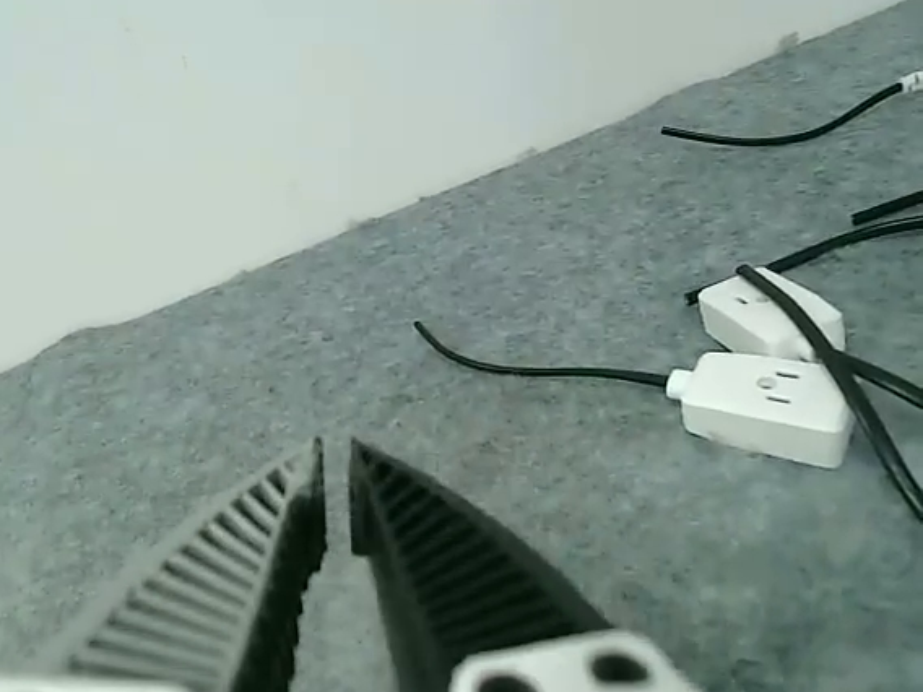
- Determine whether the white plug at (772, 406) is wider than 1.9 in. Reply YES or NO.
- NO
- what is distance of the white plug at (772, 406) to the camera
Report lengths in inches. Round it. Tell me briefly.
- Approximately 9 in.
